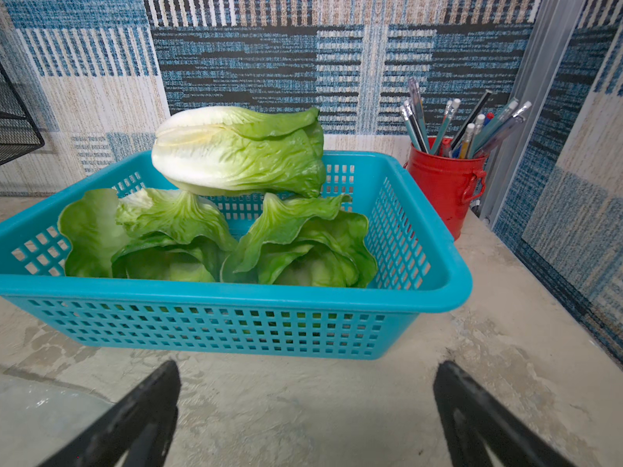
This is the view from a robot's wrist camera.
Prompt: Order the point at (287,295) and the point at (233,36) by distance to the camera: which is closest? Reply in plain English.
Response: The closer one is the point at (287,295).

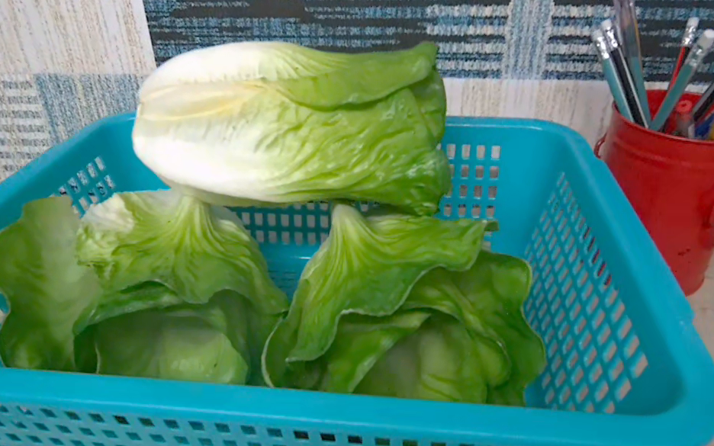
Prompt: Order the point at (648,168) and the point at (289,84) by distance to the camera: which is closest? Reply in plain English.
Response: The closer one is the point at (289,84).

